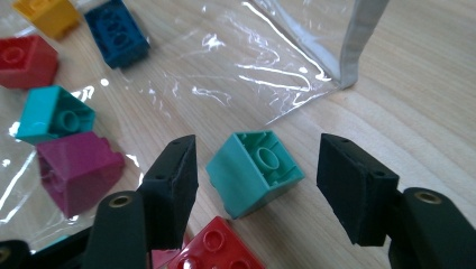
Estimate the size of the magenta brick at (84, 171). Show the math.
Actual size: about 4.7 cm
Endpoints: (41, 183), (124, 161)
Size in the image = sqrt((124 - 41)^2 + (183 - 161)^2) = 86 px
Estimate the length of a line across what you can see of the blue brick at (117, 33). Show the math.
Actual size: about 3.2 cm
Endpoints: (96, 44), (136, 24)
Size in the image = sqrt((136 - 96)^2 + (44 - 24)^2) = 45 px
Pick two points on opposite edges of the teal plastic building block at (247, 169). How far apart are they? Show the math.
Actual size: about 4.1 cm
Endpoints: (216, 189), (283, 147)
Size in the image = sqrt((283 - 216)^2 + (189 - 147)^2) = 79 px
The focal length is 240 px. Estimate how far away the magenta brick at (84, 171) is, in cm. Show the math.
Distance from the camera = focal length * actual size / size in the image = 240 * 4.7 / 86 = 13.1 cm
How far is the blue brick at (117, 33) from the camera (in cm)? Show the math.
Distance from the camera = focal length * actual size / size in the image = 240 * 3.2 / 45 = 17.1 cm
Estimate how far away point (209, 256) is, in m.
0.105
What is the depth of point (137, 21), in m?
0.200
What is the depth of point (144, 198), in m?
0.068
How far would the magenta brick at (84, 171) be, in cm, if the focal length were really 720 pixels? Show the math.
Distance from the camera = focal length * actual size / size in the image = 720 * 4.7 / 86 = 39.3 cm
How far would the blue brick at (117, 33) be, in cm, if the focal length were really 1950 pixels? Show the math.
Distance from the camera = focal length * actual size / size in the image = 1950 * 3.2 / 45 = 138.7 cm
